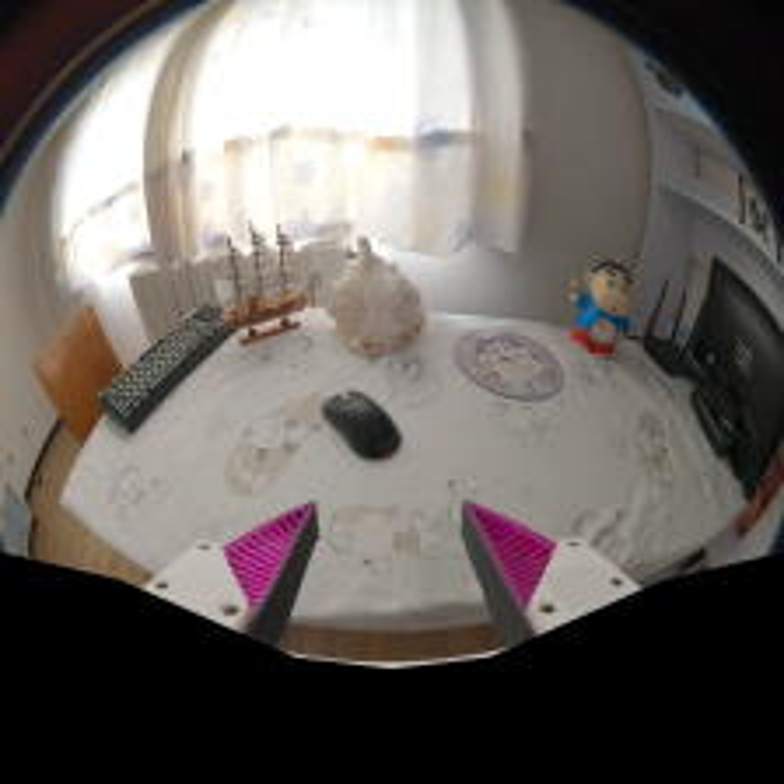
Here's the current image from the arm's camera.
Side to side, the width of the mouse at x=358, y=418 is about 65 mm.
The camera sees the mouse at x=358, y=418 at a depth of 402 mm.
